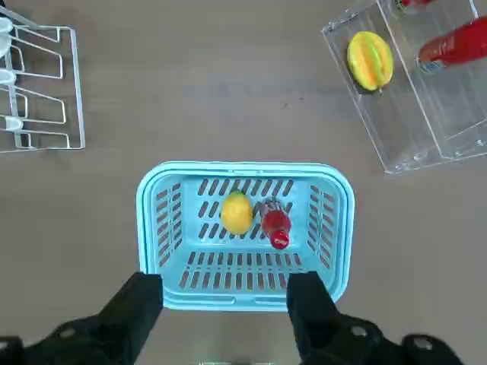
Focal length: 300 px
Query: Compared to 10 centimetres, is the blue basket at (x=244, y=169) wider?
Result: Yes
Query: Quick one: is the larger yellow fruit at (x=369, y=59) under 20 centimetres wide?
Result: Yes
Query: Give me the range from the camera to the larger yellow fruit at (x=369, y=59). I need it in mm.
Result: 506
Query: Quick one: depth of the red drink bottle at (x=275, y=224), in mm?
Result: 464
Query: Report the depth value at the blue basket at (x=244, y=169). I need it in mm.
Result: 427
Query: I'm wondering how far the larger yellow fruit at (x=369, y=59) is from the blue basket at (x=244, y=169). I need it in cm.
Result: 30.1
